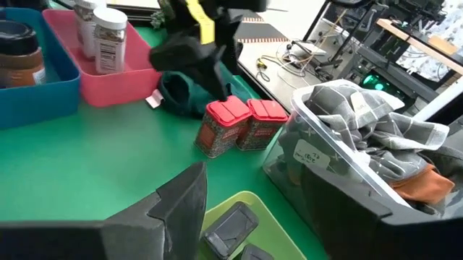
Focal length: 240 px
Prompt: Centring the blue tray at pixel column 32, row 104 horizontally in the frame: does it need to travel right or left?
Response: Right.

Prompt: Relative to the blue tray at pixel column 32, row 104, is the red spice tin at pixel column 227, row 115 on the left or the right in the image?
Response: Right.

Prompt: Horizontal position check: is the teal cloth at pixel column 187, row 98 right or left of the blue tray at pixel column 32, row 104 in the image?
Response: Right.

